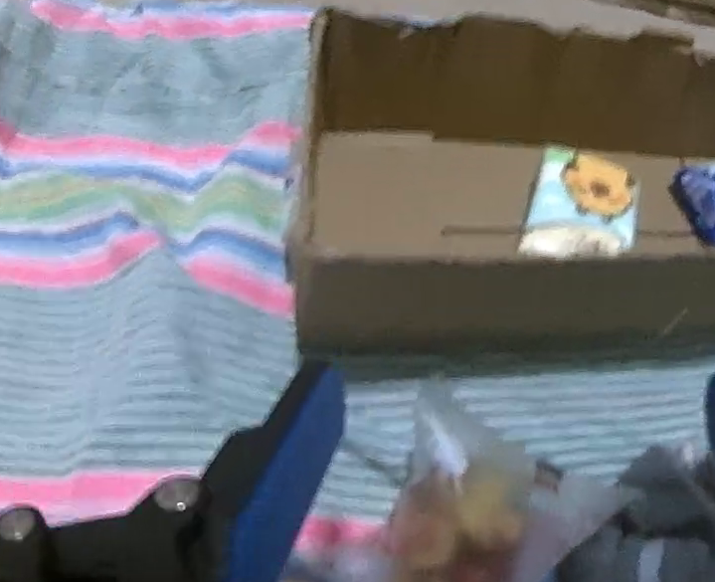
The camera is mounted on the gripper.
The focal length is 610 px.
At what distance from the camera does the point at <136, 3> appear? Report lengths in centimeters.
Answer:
The estimated depth of the point at <136, 3> from the camera is 32.1 cm.
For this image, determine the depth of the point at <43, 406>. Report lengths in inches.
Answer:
The point at <43, 406> has a depth from the camera of 8.5 in.
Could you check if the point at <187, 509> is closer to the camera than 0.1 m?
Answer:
Yes
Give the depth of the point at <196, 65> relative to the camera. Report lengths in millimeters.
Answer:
The camera is separated from the point at <196, 65> by 309 mm.
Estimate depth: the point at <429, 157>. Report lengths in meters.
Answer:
The point at <429, 157> is at a depth of 0.274 m.
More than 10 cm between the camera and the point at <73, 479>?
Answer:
Yes
